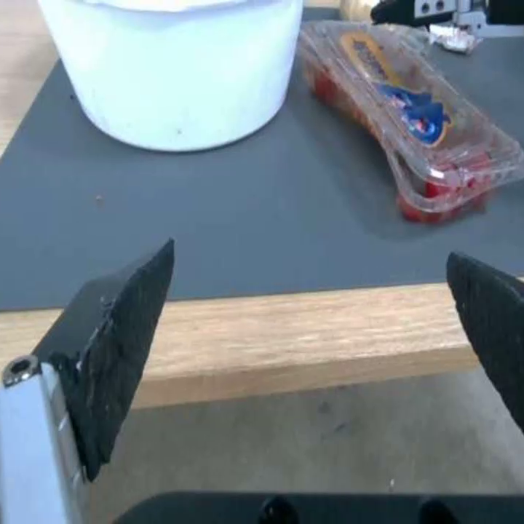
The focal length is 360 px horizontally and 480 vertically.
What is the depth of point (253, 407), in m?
0.938
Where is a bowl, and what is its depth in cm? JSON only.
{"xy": [180, 72], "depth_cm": 22.6}
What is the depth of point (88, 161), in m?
0.253
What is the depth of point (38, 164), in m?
0.248
